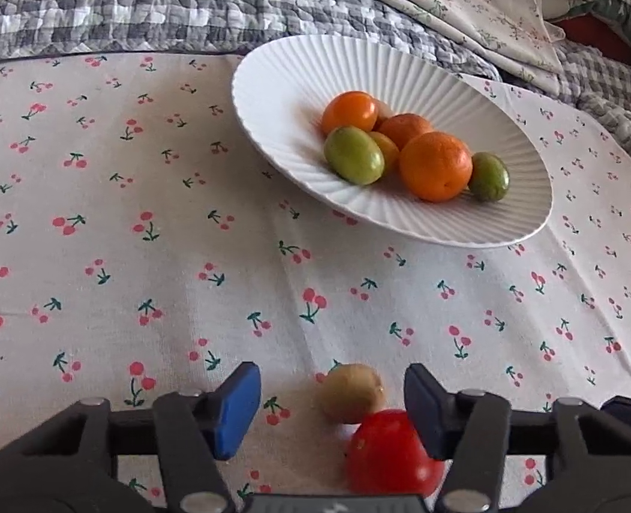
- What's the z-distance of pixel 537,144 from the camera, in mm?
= 378
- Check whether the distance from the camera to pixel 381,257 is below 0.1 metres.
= No
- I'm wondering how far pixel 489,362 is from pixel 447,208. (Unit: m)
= 0.093
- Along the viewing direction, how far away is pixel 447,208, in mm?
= 253
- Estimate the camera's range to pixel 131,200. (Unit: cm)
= 21.7
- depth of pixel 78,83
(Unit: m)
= 0.267
